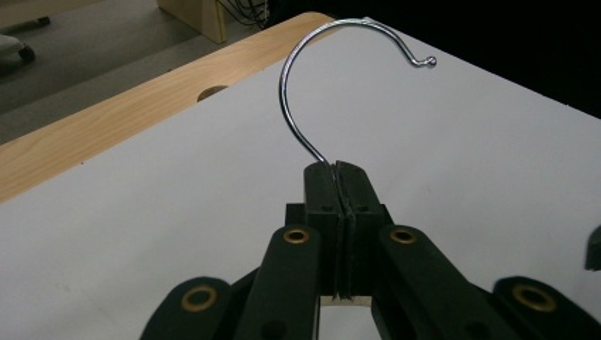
Point (505, 248) appears at a camera distance of 22.0 centimeters.
Weighing point (390, 292) against point (158, 38) for camera distance, the nearer is point (390, 292).
Of point (440, 133) and point (160, 170), the more distant from the viewpoint is point (440, 133).
The z-distance from the camera to point (335, 108) is 31.1 centimeters.
